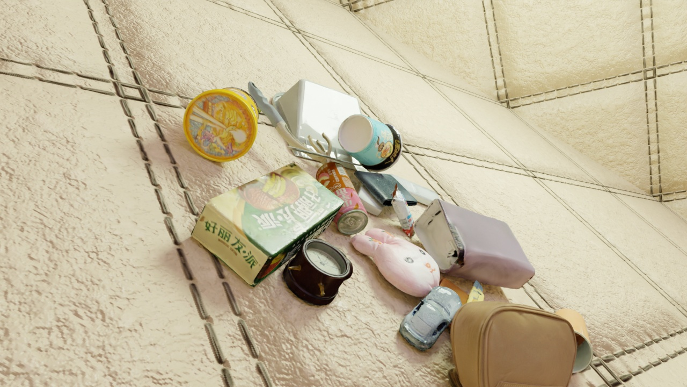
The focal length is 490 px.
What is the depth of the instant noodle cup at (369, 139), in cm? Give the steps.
Endpoints: (346, 118), (395, 161)
Actual span ≈ 13.4 cm
Span in pixels = √((395 - 346)² + (161 - 118)²) = 65 px
Distance = focal length × actual span / span in pixels = 490 × 13.4 / 65 = 101.0 cm
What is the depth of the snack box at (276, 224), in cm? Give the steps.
Endpoints: (221, 260), (308, 173)
Actual span ≈ 18.2 cm
Span in pixels = √((308 - 221)² + (260 - 173)²) = 123 px
Distance = focal length × actual span / span in pixels = 490 × 18.2 / 123 = 72.5 cm
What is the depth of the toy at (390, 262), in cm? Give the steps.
Endpoints: (368, 230), (429, 292)
Actual span ≈ 14.5 cm
Span in pixels = √((429 - 368)² + (292 - 230)²) = 87 px
Distance = focal length × actual span / span in pixels = 490 × 14.5 / 87 = 81.7 cm
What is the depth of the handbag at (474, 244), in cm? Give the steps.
Endpoints: (414, 228), (534, 270)
Actual span ≈ 24.3 cm
Span in pixels = √((534 - 414)² + (270 - 228)²) = 127 px
Distance = focal length × actual span / span in pixels = 490 × 24.3 / 127 = 93.8 cm
